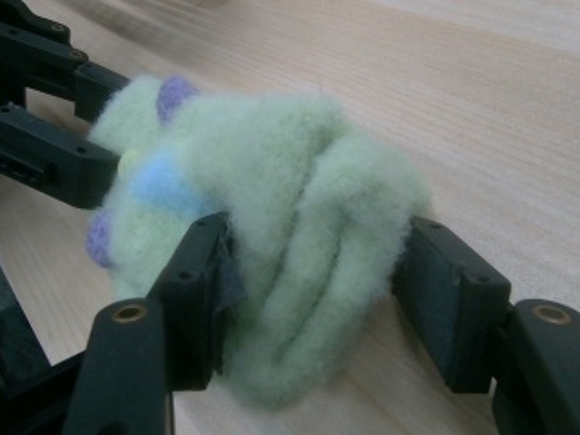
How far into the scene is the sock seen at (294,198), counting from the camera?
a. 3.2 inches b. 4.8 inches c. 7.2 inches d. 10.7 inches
a
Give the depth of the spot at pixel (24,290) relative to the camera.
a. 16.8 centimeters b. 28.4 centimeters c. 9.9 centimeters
a
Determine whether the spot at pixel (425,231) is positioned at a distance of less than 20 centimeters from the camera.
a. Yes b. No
a
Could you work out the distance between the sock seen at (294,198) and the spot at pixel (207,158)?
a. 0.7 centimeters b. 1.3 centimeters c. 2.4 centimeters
c
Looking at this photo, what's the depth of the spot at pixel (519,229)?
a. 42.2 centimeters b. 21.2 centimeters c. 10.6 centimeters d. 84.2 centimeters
c
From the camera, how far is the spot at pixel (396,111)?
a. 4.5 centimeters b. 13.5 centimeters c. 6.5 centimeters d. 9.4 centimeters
b
